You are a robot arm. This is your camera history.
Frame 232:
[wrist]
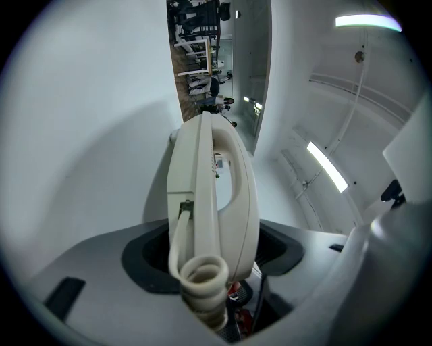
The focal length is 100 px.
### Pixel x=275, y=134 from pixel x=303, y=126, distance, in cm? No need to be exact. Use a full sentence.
The direct distance between pixel x=275, y=134 and pixel x=303, y=126 works out to 88 cm.

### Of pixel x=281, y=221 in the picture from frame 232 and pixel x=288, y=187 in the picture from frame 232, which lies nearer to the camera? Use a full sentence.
The nearer to the camera, of pixel x=281, y=221 in the picture from frame 232 and pixel x=288, y=187 in the picture from frame 232, is pixel x=281, y=221 in the picture from frame 232.

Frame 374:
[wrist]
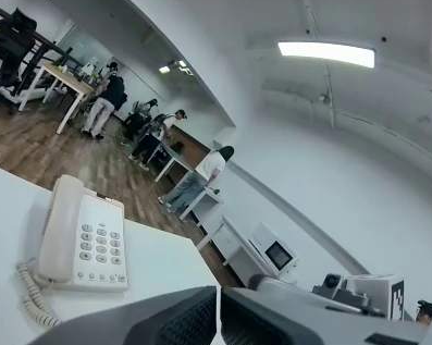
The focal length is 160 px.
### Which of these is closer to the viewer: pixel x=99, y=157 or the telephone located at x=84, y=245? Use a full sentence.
Comparing pixel x=99, y=157 and the telephone located at x=84, y=245, the smaller distance from the camera belongs to the telephone located at x=84, y=245.

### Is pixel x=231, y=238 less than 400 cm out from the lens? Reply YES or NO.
YES.

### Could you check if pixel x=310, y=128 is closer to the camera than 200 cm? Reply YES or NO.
NO.

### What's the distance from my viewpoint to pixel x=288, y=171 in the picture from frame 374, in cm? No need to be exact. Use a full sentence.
In camera coordinates, pixel x=288, y=171 in the picture from frame 374 has a depth of 246 cm.

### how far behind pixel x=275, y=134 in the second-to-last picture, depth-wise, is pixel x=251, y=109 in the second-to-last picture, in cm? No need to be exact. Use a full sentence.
From the camera, pixel x=251, y=109 in the second-to-last picture is more distant than pixel x=275, y=134 in the second-to-last picture by 223 cm.

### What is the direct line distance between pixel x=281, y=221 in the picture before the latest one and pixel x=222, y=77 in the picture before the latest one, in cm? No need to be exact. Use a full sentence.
The direct distance between pixel x=281, y=221 in the picture before the latest one and pixel x=222, y=77 in the picture before the latest one works out to 500 cm.

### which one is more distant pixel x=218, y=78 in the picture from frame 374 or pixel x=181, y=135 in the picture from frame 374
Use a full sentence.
Of pixel x=218, y=78 in the picture from frame 374 and pixel x=181, y=135 in the picture from frame 374, the one farther from the camera is pixel x=181, y=135 in the picture from frame 374.

